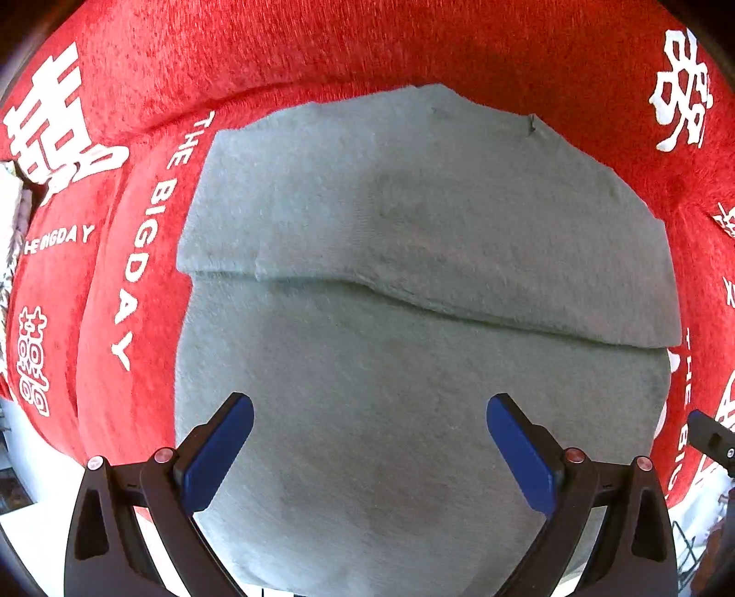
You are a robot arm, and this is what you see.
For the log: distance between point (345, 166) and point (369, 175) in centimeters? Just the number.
2.1

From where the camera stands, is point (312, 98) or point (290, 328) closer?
point (290, 328)

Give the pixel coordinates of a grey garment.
(414, 285)

